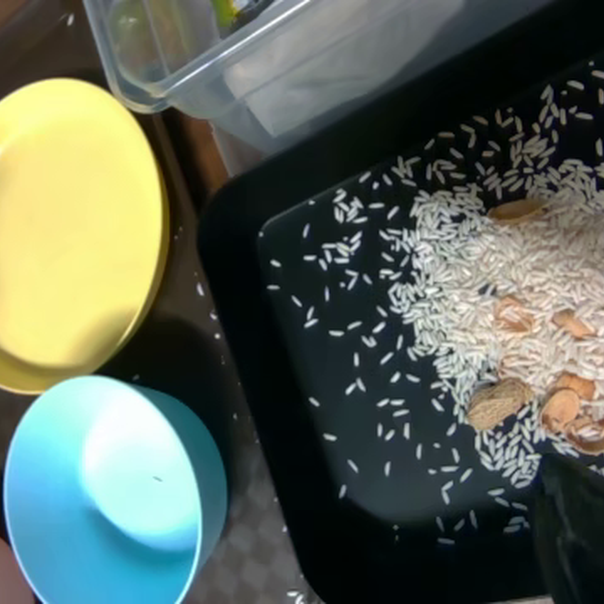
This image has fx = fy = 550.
- If you stood where the camera is, facing the same way, which way, left or right, would you turn your head to look straight at the light blue bowl at [116, 477]?
- Left.
- Tapping the light blue bowl at [116, 477] on its right edge sends it which way, toward the centre or away from the centre of the image?
- Away from the centre.
